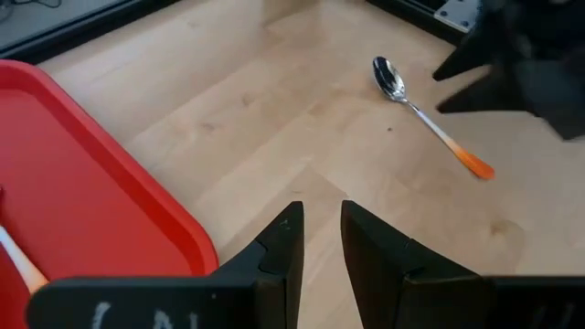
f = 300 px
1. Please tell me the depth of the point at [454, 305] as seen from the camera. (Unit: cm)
Roughly 4.2 centimetres from the viewpoint.
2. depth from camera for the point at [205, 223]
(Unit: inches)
It's 9.6 inches away.
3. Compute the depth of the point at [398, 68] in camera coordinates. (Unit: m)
I'd say 0.365 metres.
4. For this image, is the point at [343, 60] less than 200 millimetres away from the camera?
no
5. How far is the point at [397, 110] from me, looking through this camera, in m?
0.328 metres.
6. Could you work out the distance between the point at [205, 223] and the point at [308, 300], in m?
Just about 0.102 metres.
